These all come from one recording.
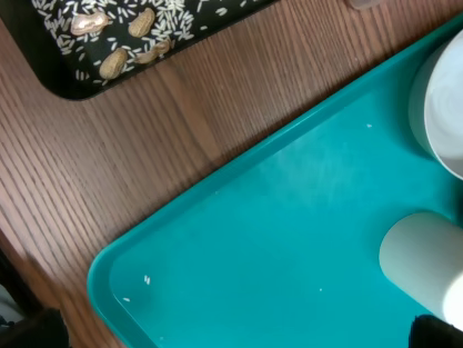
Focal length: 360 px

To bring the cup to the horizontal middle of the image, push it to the left.
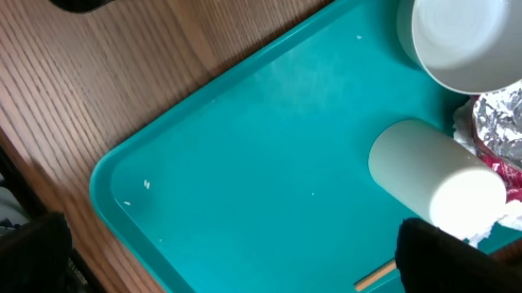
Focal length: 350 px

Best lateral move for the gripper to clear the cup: left.
